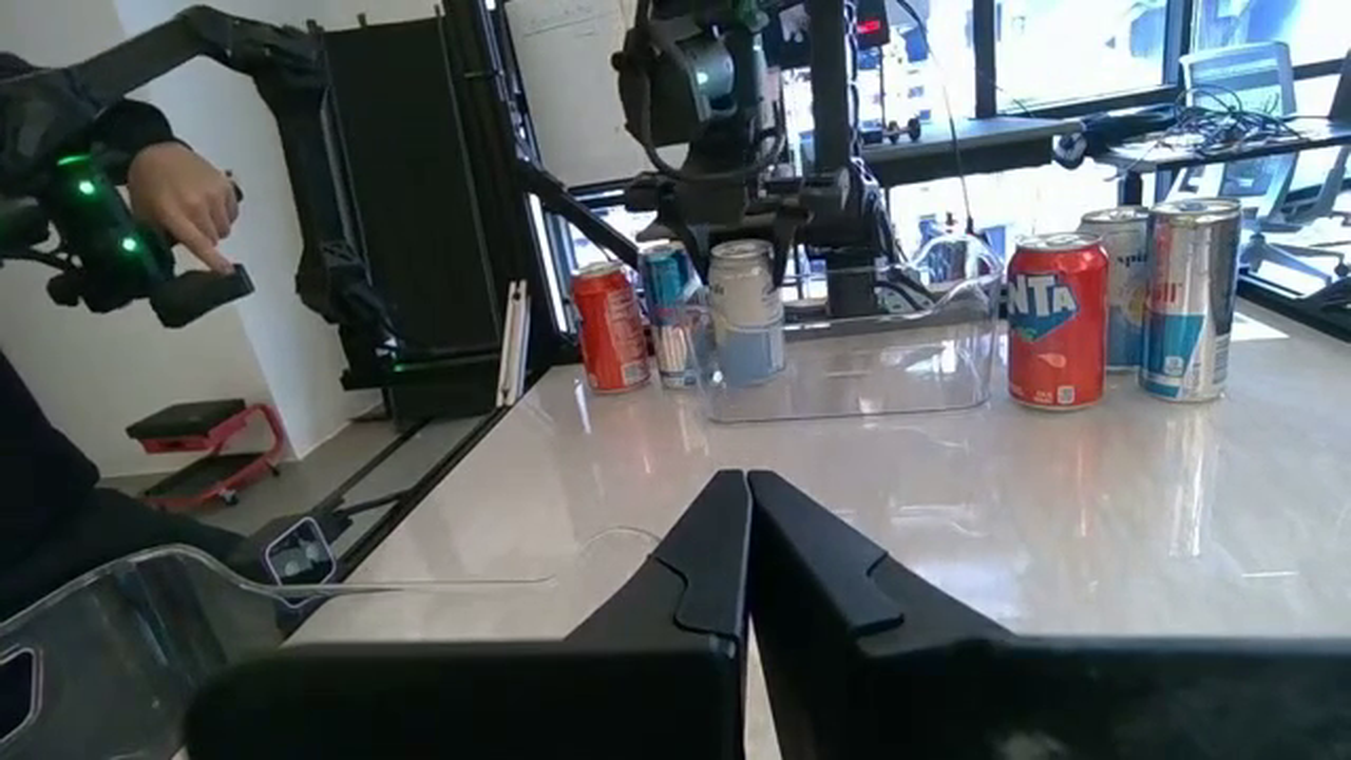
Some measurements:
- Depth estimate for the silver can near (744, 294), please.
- About 567 millimeters
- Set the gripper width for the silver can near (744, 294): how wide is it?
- About 60 millimeters
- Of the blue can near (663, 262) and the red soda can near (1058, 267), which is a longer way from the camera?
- The blue can
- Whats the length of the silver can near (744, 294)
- About 122 millimeters
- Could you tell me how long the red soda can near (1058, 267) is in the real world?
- About 125 millimeters
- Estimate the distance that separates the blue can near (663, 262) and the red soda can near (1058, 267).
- About 337 millimeters
